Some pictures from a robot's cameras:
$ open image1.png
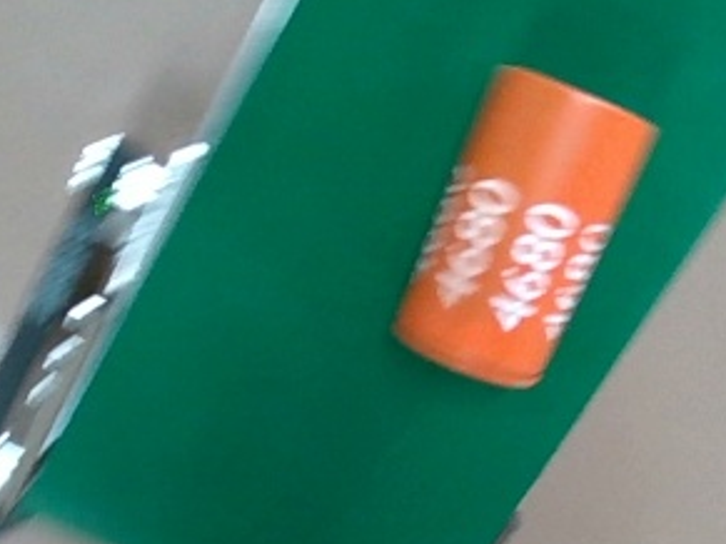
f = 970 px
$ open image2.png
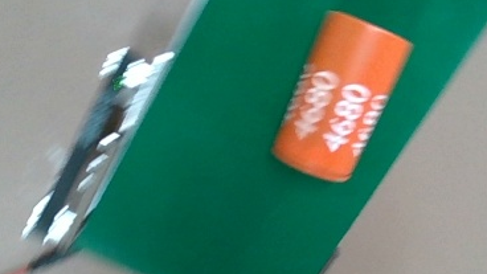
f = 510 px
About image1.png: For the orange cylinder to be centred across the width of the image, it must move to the left.
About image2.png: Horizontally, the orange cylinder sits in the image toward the right.
